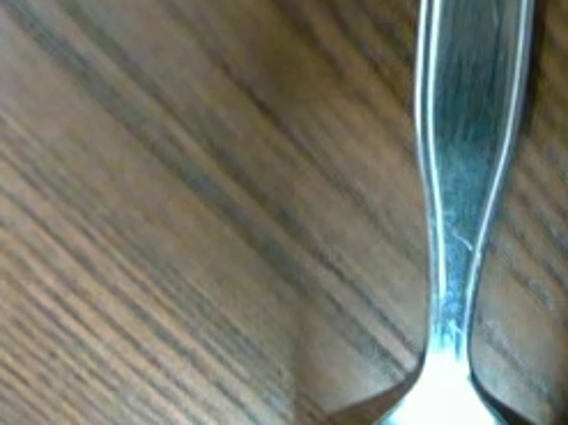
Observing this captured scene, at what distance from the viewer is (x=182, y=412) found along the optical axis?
0.095 metres

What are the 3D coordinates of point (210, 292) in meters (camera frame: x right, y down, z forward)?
(-0.008, 0.009, 0.087)

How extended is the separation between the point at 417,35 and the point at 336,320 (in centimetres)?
3.3

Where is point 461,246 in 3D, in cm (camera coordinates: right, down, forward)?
(1.9, 0.4, 7.7)

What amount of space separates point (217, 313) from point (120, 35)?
3.1cm

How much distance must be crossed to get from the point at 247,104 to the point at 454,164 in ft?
0.071

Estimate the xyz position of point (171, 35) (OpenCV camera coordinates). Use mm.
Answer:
(-10, -17, 77)

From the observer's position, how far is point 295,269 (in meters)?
0.084

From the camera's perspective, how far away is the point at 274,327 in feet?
0.287

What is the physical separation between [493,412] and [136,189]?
47 mm

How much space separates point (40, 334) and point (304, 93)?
0.043 m

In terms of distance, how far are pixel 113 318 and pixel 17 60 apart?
0.029 m

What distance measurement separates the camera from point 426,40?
0.071 metres

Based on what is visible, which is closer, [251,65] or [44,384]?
[251,65]

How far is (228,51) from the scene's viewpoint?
76 millimetres

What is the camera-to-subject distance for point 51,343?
9.4cm

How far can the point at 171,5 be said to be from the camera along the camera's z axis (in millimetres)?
75

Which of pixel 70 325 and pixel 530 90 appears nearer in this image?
pixel 530 90

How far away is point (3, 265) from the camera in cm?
9.0

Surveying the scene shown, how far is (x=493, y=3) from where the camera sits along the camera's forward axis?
6.7 centimetres
